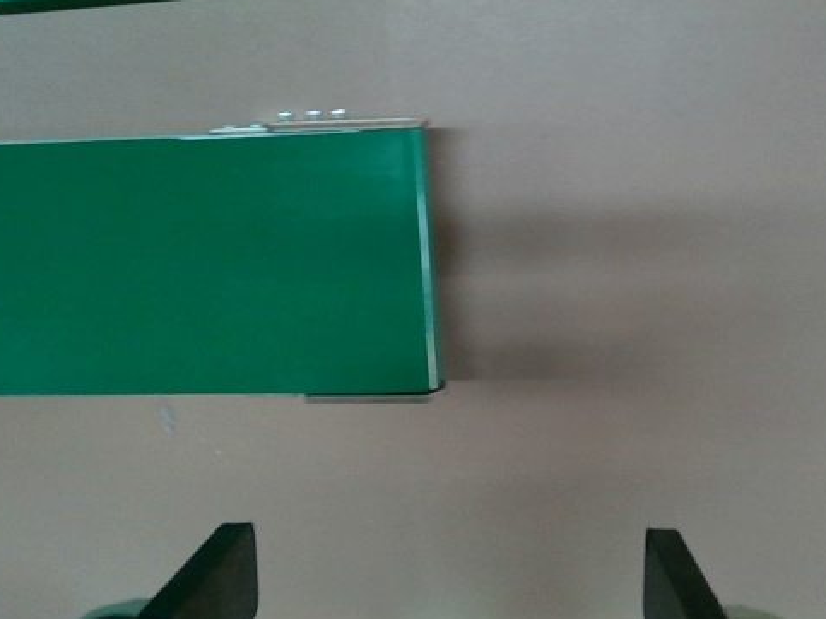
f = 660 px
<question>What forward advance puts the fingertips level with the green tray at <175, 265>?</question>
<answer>214 mm</answer>
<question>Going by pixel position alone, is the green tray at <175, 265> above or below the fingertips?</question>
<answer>Above</answer>
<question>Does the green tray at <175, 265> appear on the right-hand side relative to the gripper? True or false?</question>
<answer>False</answer>
